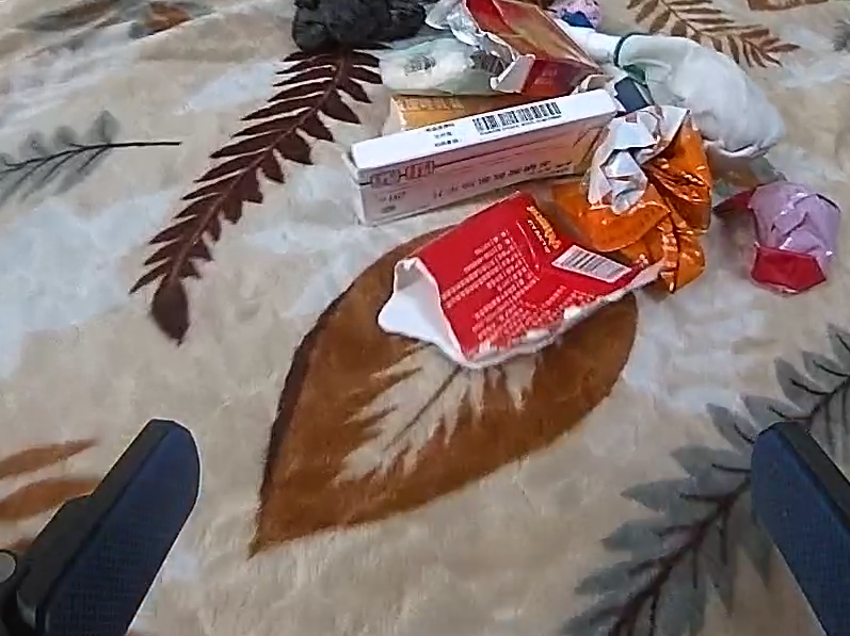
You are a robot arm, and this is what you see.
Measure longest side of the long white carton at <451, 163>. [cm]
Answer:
about 10.6 cm
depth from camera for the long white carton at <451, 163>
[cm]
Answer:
about 26.1 cm
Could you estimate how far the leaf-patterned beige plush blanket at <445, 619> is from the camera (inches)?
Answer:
about 6.8 in
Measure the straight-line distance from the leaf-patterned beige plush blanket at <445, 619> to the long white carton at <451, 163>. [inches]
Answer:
about 6.7 in
